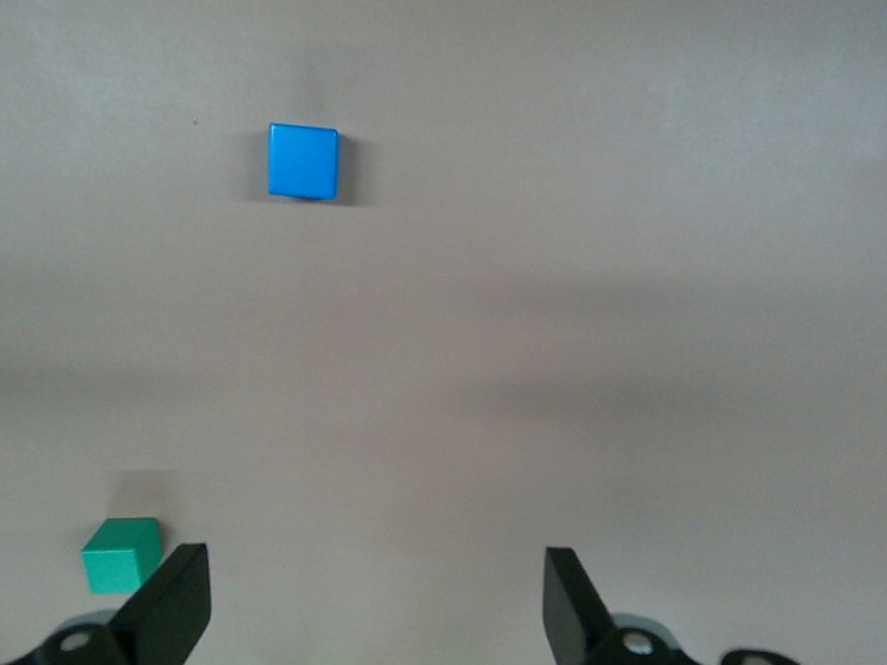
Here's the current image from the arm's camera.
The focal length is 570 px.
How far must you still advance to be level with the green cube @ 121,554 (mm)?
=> 330 mm
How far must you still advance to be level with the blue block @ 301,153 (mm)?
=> 269 mm
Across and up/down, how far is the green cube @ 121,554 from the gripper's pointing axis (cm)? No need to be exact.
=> 26 cm left, 16 cm down
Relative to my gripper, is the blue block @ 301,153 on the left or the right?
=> Left
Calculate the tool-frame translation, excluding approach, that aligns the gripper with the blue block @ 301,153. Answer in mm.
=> 73 mm left, 176 mm up
